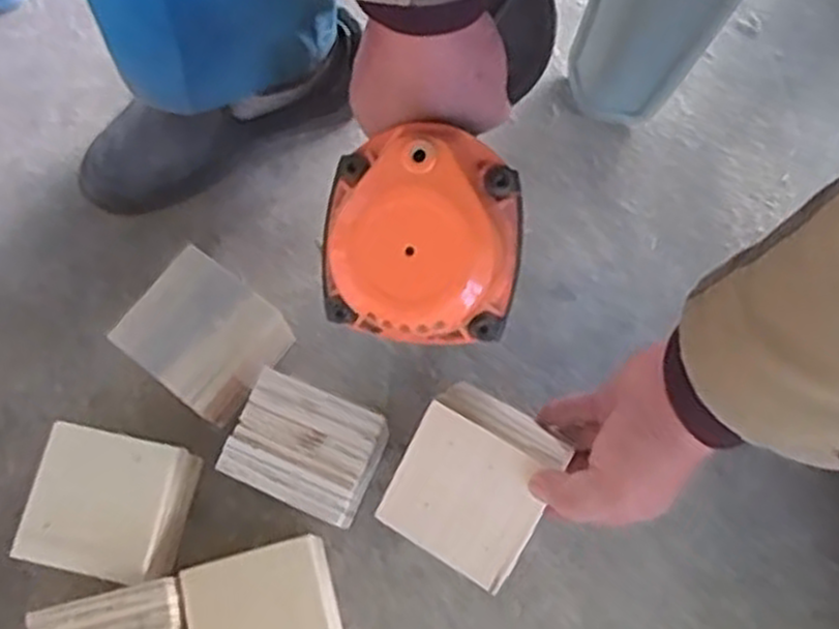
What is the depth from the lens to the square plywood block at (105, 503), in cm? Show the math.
Edge pixels: (30, 489), (184, 527)
True size across the line of sight ≈ 11.5 cm
Size in pixels = √((184 − 30)² + (527 − 489)²) = 159 px
Focal length ≈ 820 px
Depth = focal length × true size / size in pixels = 820 × 11.5 / 159 = 59.3 cm
